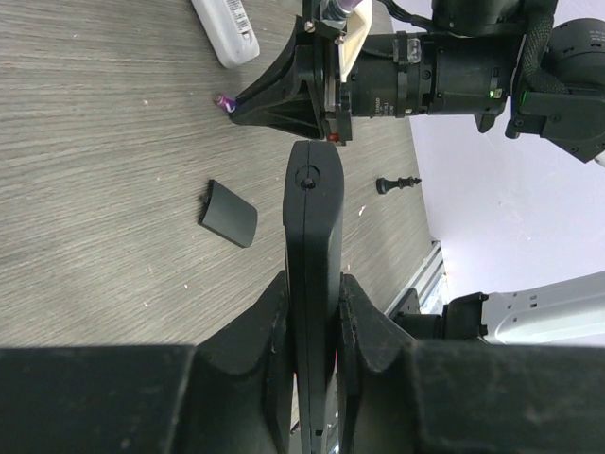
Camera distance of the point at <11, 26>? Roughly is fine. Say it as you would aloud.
Twenty-two centimetres
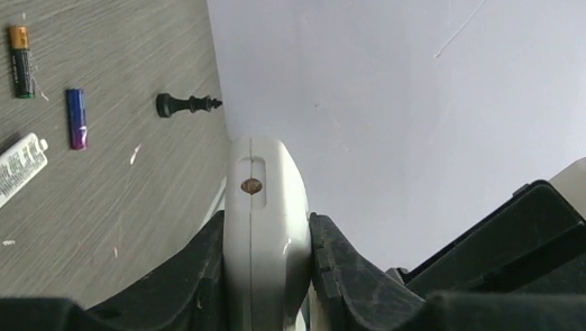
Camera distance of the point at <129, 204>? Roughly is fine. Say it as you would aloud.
Forty-two centimetres
